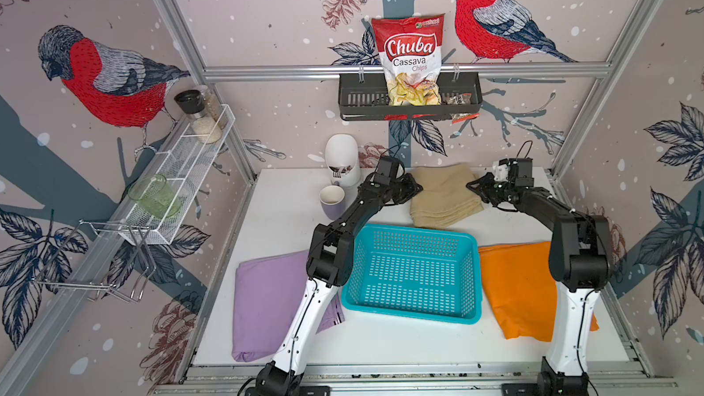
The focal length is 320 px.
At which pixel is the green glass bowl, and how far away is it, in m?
(155, 194), 0.684 m
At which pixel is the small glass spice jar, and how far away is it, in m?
(213, 107), 0.870 m
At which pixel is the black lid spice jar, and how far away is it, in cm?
(192, 102), 79.8 cm
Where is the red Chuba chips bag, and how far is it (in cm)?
(409, 47), 81.3 cm
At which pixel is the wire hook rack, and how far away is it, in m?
(117, 258), 0.687 m
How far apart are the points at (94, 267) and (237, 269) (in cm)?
39.2
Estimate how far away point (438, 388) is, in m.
0.78
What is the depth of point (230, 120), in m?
0.94
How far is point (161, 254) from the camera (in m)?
0.81
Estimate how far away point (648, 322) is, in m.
0.83
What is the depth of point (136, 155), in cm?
74.1
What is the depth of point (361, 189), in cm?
87.2
